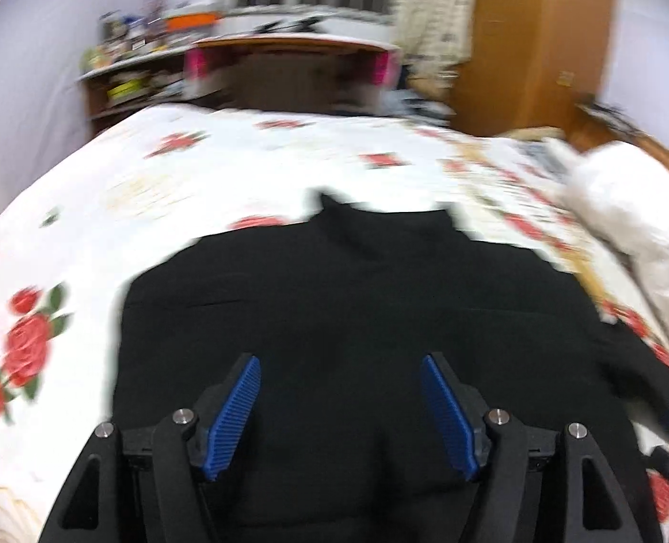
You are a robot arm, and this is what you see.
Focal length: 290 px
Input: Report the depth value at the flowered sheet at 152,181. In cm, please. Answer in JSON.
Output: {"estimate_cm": 46.9}
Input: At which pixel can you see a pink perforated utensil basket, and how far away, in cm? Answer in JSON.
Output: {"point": null, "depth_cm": null}
